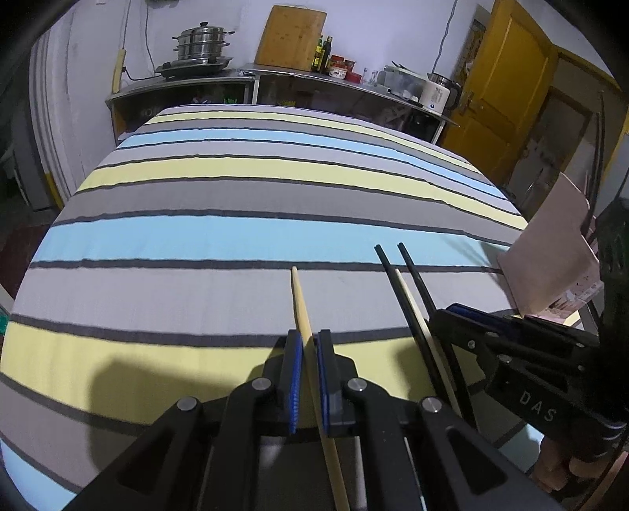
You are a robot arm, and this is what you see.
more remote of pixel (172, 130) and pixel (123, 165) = Pixel (172, 130)
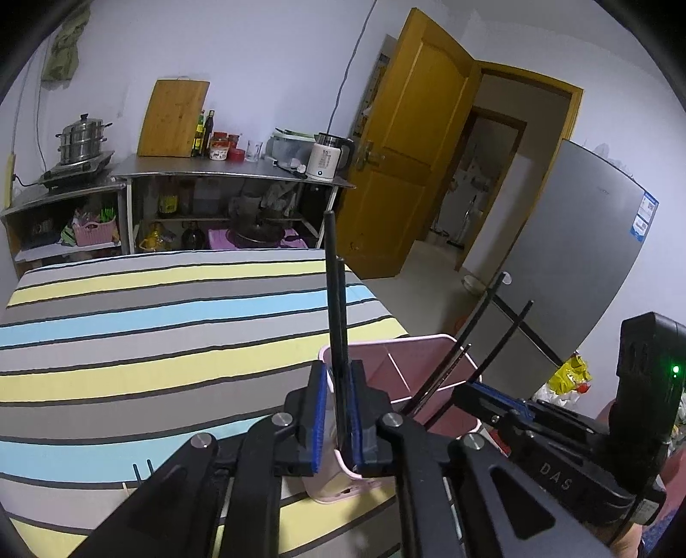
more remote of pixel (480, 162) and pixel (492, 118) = Pixel (480, 162)
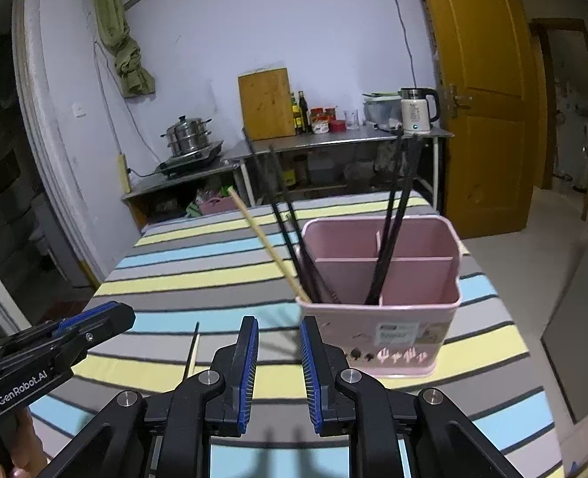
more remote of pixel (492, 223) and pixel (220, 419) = Pixel (492, 223)
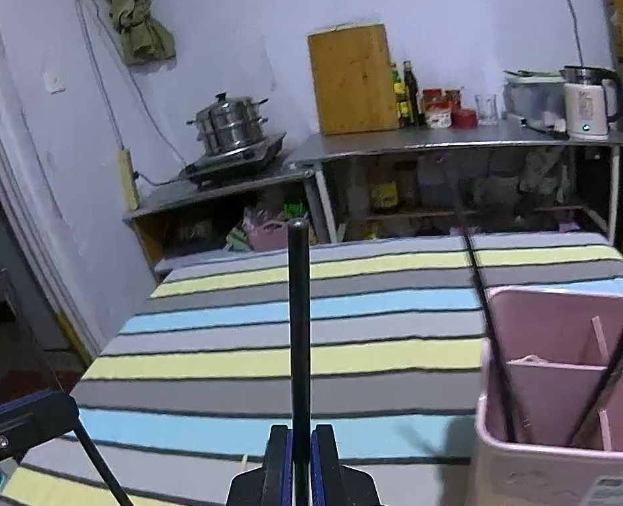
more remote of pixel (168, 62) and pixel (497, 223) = Pixel (168, 62)
